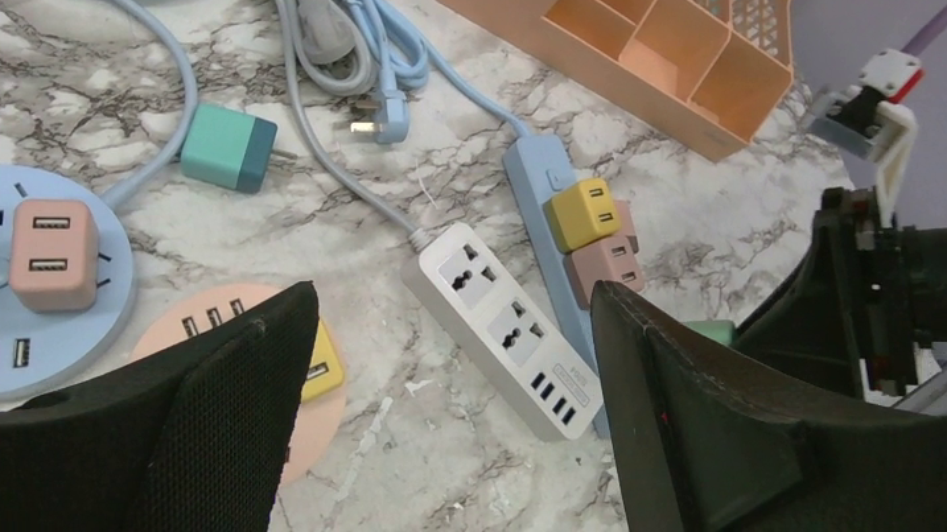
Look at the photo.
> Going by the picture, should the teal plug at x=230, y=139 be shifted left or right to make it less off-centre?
right
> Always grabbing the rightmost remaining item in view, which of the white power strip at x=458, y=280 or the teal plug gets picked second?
the teal plug
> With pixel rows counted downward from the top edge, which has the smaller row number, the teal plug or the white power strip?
the teal plug
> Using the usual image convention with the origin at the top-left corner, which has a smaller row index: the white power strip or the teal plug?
the teal plug
